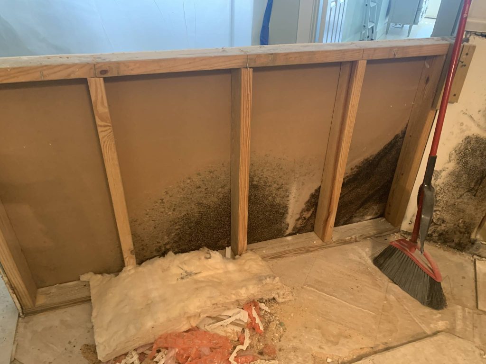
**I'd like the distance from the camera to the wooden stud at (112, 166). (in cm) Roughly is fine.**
around 161 cm

